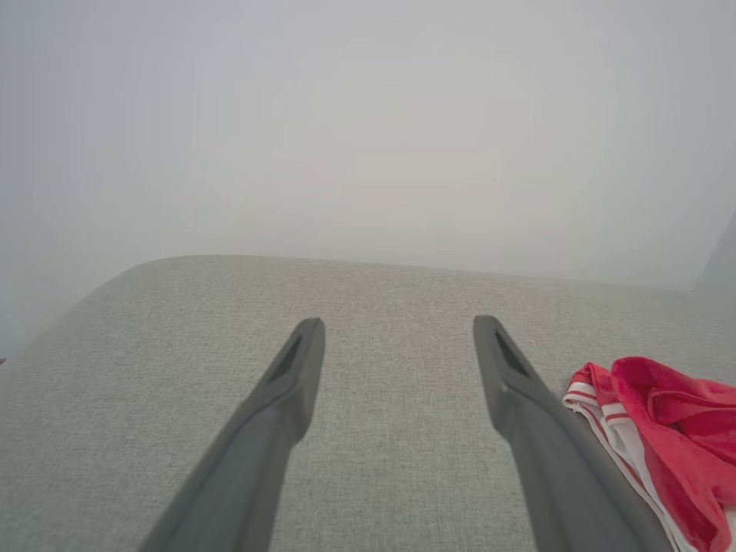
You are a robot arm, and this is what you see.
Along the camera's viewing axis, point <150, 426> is 26 cm out.
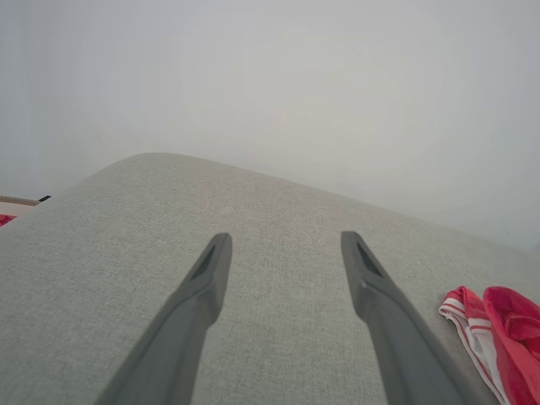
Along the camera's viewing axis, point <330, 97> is 59 cm out.
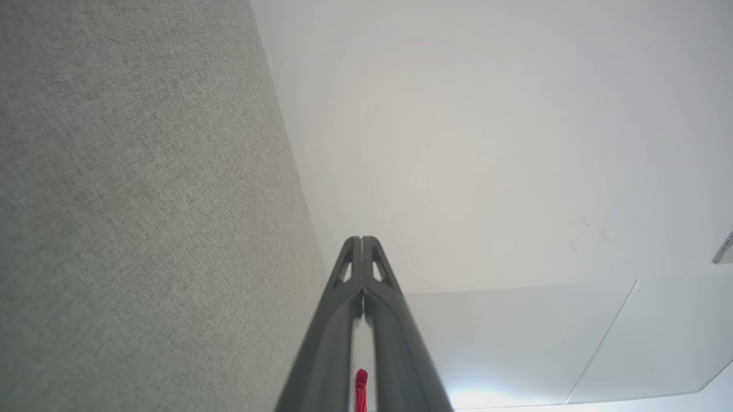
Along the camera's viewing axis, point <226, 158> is 23 cm out.
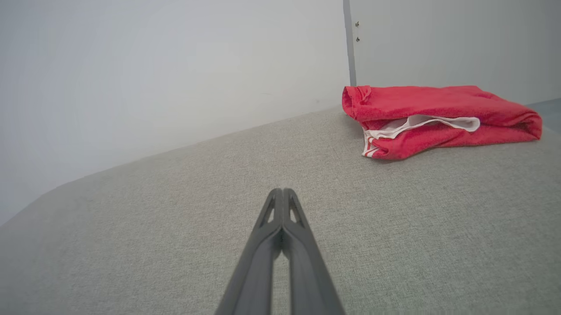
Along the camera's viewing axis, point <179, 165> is 40 cm out.
